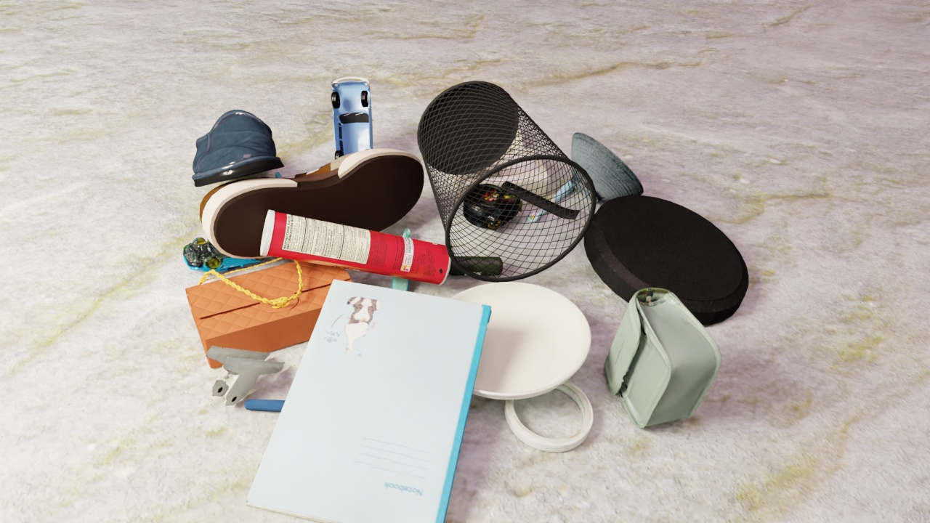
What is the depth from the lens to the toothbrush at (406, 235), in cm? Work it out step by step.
Edge pixels: (408, 228), (399, 289)
True size across the view ≈ 8.0 cm
Apparent size = √((408 − 399)² + (289 − 228)²) = 62 px
Focal length ≈ 670 px
Distance from the camera = focal length × true size ÷ apparent size = 670 × 8.0 ÷ 62 = 86.5 cm
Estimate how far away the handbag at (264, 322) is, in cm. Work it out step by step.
Edge pixels: (193, 318), (351, 280)
True size across the view ≈ 18.4 cm
Apparent size = √((351 − 193)² + (318 − 280)²) = 163 px
Distance from the camera = focal length × true size ÷ apparent size = 670 × 18.4 ÷ 163 = 75.6 cm
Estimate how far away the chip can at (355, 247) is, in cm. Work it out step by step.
Edge pixels: (262, 231), (449, 268)
True size across the view ≈ 22.2 cm
Apparent size = √((449 − 262)² + (268 − 231)²) = 191 px
Distance from the camera = focal length × true size ÷ apparent size = 670 × 22.2 ÷ 191 = 77.9 cm
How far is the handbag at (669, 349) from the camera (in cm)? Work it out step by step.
Edge pixels: (652, 287), (651, 426)
True size across the view ≈ 14.6 cm
Apparent size = √((652 − 651)² + (426 − 287)²) = 139 px
Distance from the camera = focal length × true size ÷ apparent size = 670 × 14.6 ÷ 139 = 70.4 cm
